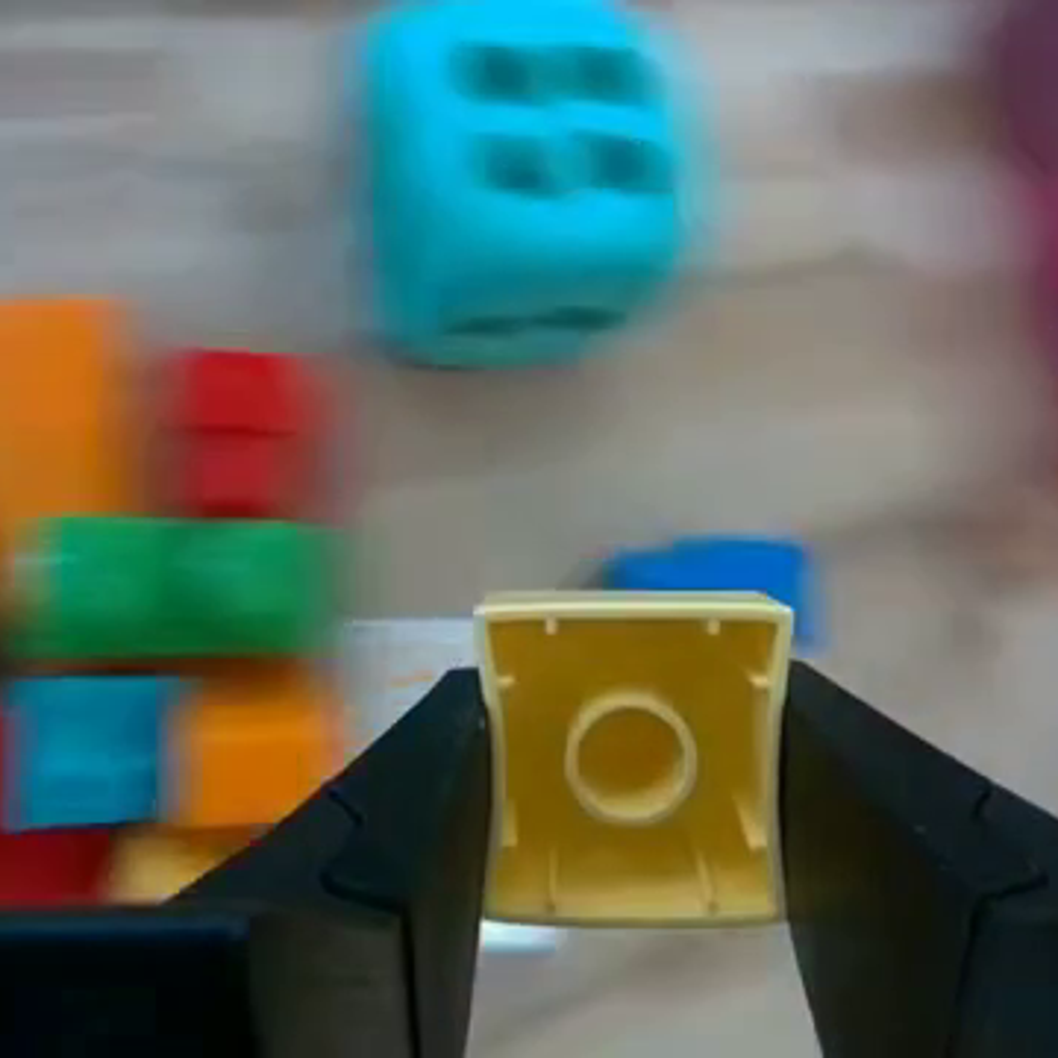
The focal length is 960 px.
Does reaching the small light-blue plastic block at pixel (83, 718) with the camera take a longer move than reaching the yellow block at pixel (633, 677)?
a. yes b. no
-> a
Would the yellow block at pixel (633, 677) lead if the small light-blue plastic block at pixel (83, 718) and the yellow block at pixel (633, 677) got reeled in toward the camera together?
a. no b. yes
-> b
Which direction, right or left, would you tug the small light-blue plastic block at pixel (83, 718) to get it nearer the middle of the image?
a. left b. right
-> b
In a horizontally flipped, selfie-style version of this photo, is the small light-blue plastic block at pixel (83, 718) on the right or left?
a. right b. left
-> a
